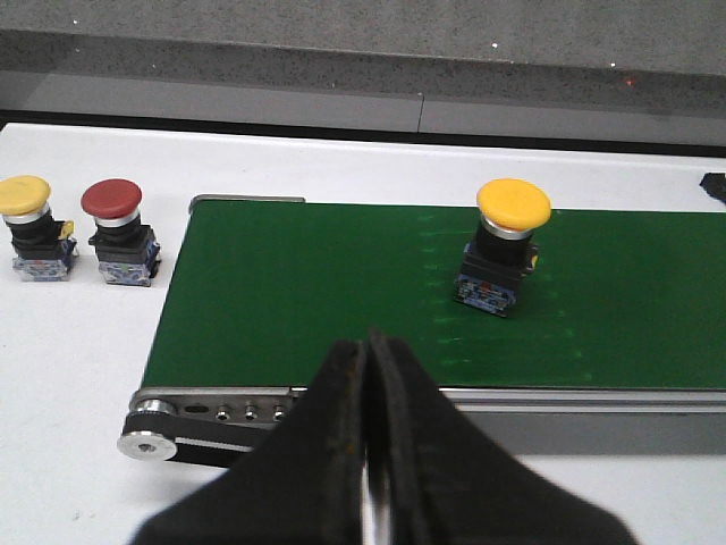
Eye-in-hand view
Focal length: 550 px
Sweeping your gaze from the left side of the picture, which of the red button located at x=109, y=199 or the yellow button located at x=513, y=203 would you notice later?
a. the red button b. the yellow button
b. the yellow button

If image x increased to the left instead, would the x of the red button located at x=109, y=199 minus the x of the yellow button located at x=513, y=203 be positive or negative?
a. positive b. negative
a. positive

